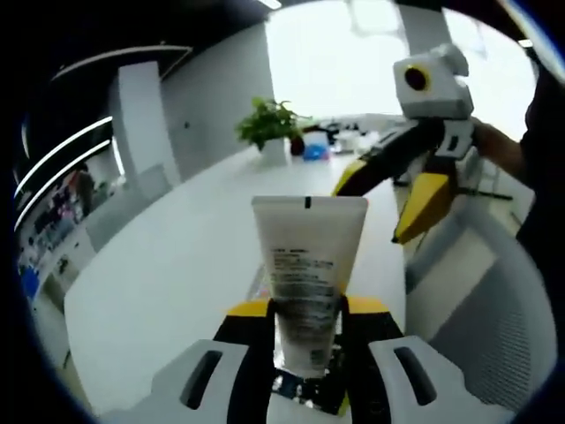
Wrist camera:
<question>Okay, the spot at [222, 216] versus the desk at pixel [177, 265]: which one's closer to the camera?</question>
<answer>The desk at pixel [177, 265] is nearer.</answer>
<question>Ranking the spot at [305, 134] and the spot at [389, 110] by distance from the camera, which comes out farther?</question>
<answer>The spot at [389, 110] sits farther back.</answer>
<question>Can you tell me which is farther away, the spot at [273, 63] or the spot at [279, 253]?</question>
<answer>the spot at [273, 63]</answer>
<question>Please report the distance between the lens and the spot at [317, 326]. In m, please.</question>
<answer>About 0.106 m.</answer>
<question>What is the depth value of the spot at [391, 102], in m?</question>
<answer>It's roughly 1.625 m from the lens.</answer>
